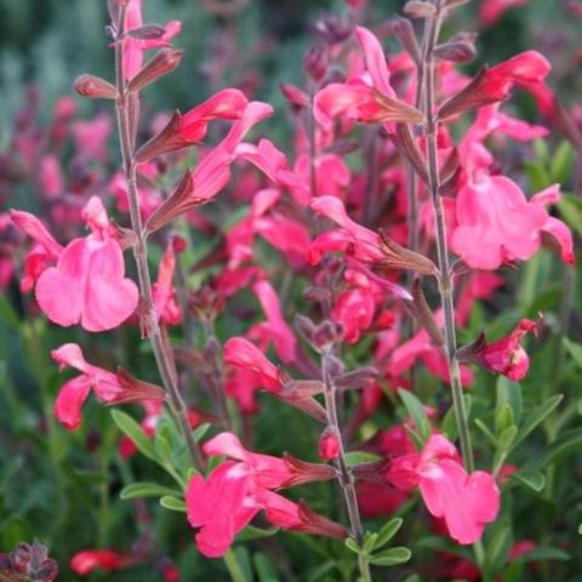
Prompt: Say the depth of the pink petal located at [107, 290].
[A] 0.935 m [B] 0.199 m [C] 0.558 m [D] 0.333 m
Response: [D] 0.333 m

Prompt: Give me the range from the camera to the green leaf located at [146, 490].
[A] 0.375 m [B] 0.552 m
Response: [A] 0.375 m

Prompt: Depth of the pink flower located at [247, 495] from the viewer?
[A] 0.346 m [B] 0.684 m
Response: [A] 0.346 m

Prompt: Give me the depth of the green stem located at [141, 250].
[A] 2.050 m [B] 1.132 m [C] 0.625 m [D] 0.345 m
Response: [D] 0.345 m

Prompt: Distance between the green stem located at [141, 250] and the pink flower located at [247, 495] please
[A] 0.118 m [B] 0.258 m [C] 0.054 m [D] 0.562 m
Response: [C] 0.054 m

Prompt: Measure the green leaf located at [146, 490] to the pink petal located at [107, 290], straight line.
[A] 0.012 m [B] 0.061 m [C] 0.036 m [D] 0.021 m
Response: [B] 0.061 m

